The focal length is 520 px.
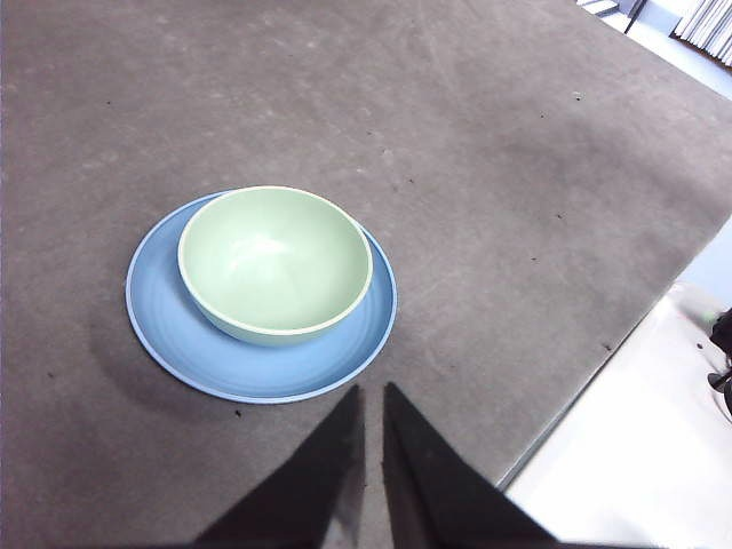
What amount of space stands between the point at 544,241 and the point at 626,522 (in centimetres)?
26.4

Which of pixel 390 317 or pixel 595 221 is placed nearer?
pixel 390 317

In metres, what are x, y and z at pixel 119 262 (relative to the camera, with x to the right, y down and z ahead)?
(-0.201, -0.010, 0.411)

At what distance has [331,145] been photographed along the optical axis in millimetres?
552

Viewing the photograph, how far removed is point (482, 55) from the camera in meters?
0.748

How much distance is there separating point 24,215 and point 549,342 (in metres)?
0.447

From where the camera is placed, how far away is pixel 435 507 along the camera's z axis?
0.074m

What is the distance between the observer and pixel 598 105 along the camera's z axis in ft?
2.393

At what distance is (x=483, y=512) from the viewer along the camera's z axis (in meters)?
0.072

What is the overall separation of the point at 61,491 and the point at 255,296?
0.580 ft

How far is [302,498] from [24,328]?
14.44 inches

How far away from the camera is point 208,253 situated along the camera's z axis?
1.327 feet

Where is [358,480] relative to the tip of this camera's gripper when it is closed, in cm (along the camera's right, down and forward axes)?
(-0.4, 1.2, -1.7)

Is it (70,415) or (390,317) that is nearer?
(70,415)

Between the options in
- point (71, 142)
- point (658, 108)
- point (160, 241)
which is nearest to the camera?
point (160, 241)

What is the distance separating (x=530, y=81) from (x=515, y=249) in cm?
33.7

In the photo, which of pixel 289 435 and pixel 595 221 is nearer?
pixel 289 435

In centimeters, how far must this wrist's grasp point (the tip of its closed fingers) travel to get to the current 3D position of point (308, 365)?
26.7

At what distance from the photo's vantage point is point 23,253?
15.62 inches

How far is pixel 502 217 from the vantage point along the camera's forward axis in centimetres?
54.0

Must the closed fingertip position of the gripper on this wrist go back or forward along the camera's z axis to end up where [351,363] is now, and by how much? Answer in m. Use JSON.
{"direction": "forward", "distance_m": 0.261}

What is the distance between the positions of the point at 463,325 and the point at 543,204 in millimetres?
205

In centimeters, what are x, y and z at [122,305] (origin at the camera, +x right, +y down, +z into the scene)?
(-18.7, 2.3, 38.8)

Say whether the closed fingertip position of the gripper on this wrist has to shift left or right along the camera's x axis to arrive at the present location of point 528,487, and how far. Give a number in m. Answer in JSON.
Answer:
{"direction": "right", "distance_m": 0.108}

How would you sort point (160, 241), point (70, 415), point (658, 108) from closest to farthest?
point (70, 415) < point (160, 241) < point (658, 108)

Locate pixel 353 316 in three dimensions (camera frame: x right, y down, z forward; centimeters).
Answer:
(-1.6, 3.3, 41.2)

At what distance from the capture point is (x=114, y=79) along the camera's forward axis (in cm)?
54.3
